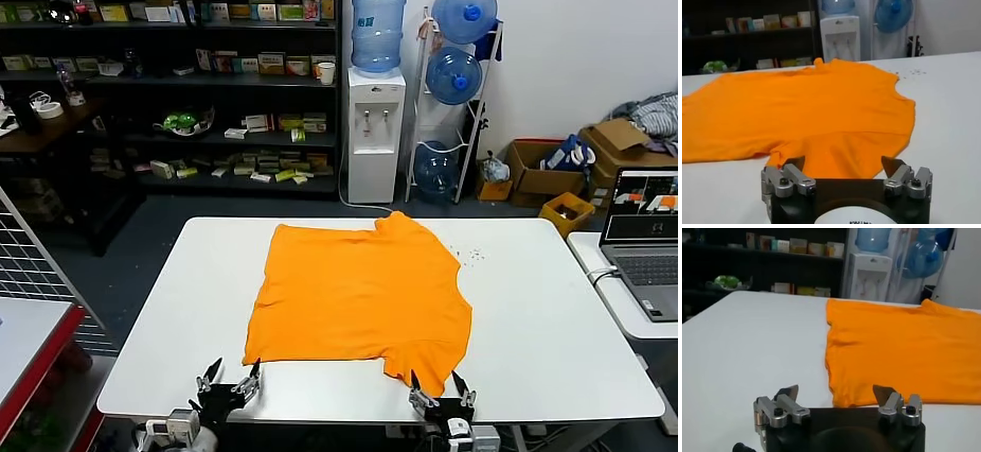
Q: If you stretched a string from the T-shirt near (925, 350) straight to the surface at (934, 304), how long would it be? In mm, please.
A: 314 millimeters
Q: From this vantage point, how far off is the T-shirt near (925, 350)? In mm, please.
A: 391 millimeters
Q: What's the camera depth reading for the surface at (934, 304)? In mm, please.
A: 639 millimeters
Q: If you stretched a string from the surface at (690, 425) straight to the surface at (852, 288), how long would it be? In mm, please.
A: 1519 millimeters
